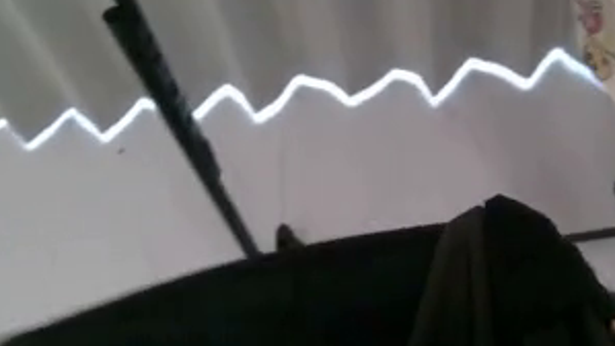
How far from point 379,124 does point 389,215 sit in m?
0.242

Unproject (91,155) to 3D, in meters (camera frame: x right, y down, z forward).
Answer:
(-0.467, -0.032, 1.596)

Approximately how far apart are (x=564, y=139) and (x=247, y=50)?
2.371 feet

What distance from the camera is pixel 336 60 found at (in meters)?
1.546

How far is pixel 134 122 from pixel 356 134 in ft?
1.687

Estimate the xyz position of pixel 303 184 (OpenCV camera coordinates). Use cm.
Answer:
(-0.3, 2.8, 146.5)

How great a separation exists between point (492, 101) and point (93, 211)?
90.5cm

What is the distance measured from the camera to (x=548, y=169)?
137.7 centimetres

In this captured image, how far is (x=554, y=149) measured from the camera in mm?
1404

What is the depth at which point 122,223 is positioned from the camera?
58.15 inches

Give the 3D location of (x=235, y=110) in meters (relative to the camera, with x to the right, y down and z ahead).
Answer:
(-0.157, -0.139, 1.617)

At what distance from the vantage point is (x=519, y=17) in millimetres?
1433

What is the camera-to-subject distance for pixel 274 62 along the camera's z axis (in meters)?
1.567

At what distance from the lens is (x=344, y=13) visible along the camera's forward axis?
1.453 m

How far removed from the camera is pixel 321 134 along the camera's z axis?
60.34 inches

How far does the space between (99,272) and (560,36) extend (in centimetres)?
111.8

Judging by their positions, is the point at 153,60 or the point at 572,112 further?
the point at 572,112

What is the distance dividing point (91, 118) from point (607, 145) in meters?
1.159

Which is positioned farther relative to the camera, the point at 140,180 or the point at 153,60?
the point at 140,180

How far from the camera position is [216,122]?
1.602 metres
